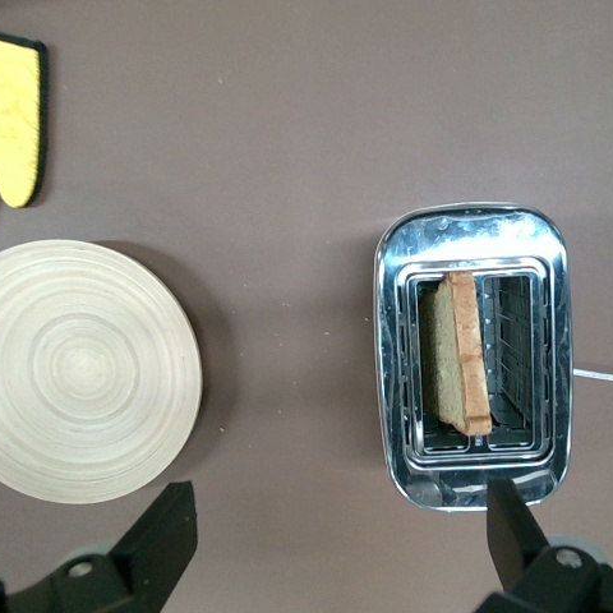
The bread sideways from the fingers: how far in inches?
right 2.8
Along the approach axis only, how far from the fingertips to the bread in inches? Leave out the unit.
7.7
